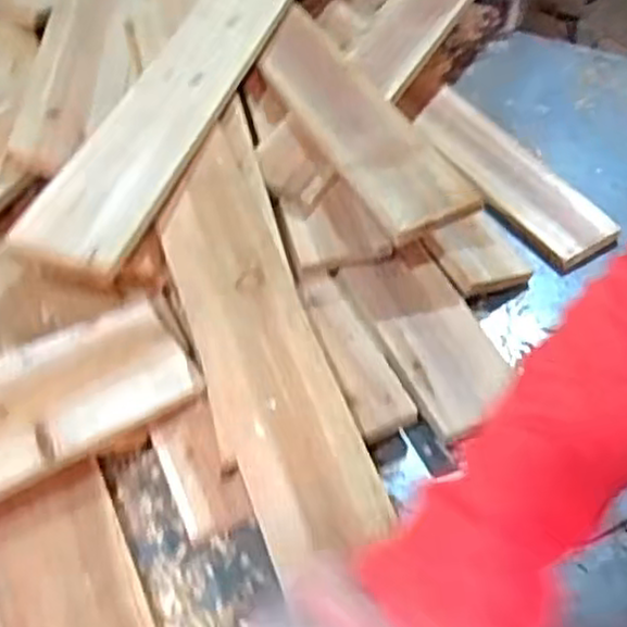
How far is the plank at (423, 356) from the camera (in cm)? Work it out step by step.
Endpoints: (349, 266), (464, 438)
Real span ≈ 16.5 cm
Apparent span = √((464 - 349)² + (438 - 266)²) = 207 px
Focal length ≈ 790 px
Depth = focal length · real span / apparent span = 790 · 16.5 / 207 = 63.0 cm
